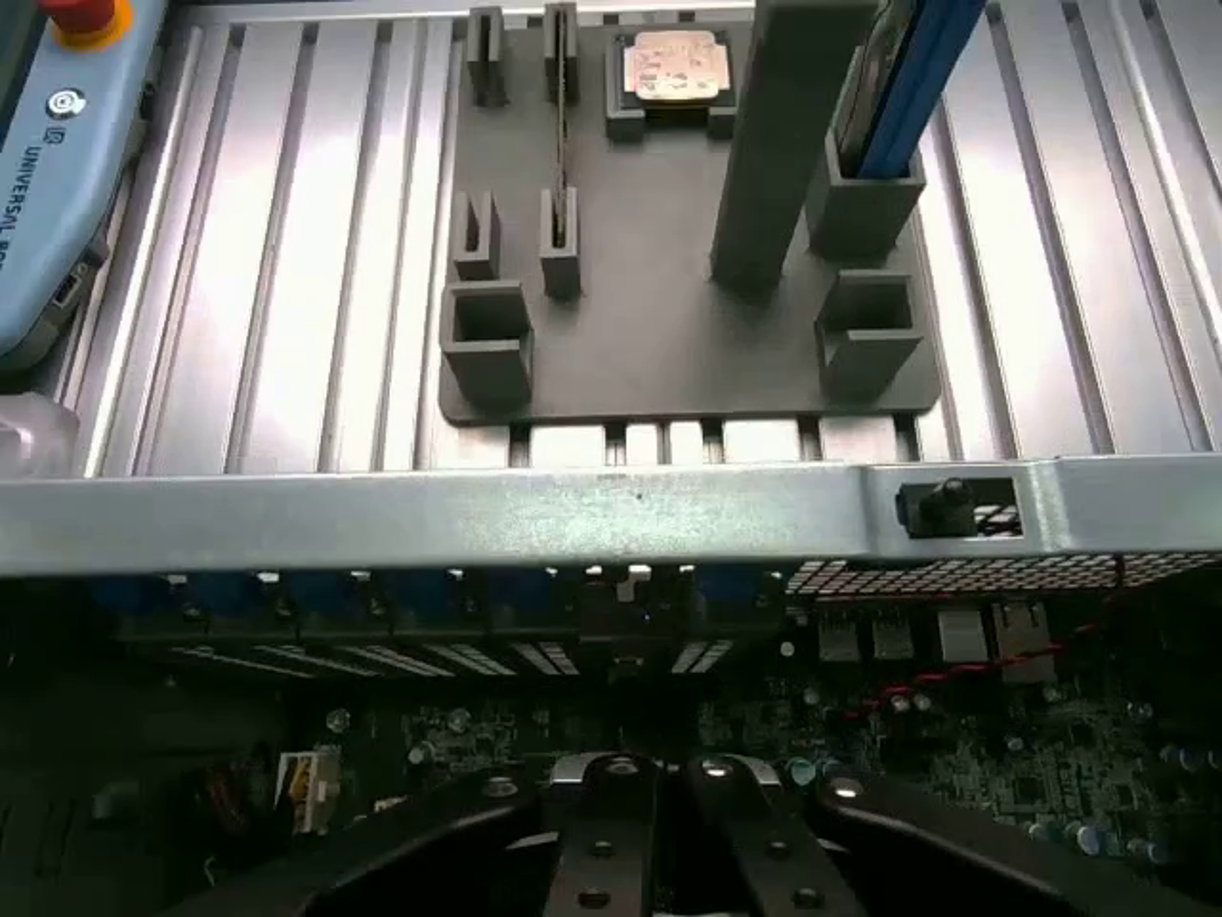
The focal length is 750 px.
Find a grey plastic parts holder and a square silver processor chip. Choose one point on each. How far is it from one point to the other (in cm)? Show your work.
Grey plastic parts holder: pixel (485, 316), depth: about 30.0 cm
Square silver processor chip: pixel (673, 67), depth: about 35.8 cm
Gap across the image: about 15.3 cm
Depth gap = 35.8 - 30.0 = 5.8 cm
Straight-line distance = sqrt(gap across the image^2 + depth gap^2) = sqrt(15.3^2 + 5.8^2) = 16.4 cm
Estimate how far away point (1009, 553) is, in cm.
12.0
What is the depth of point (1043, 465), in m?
0.12
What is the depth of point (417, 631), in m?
0.16
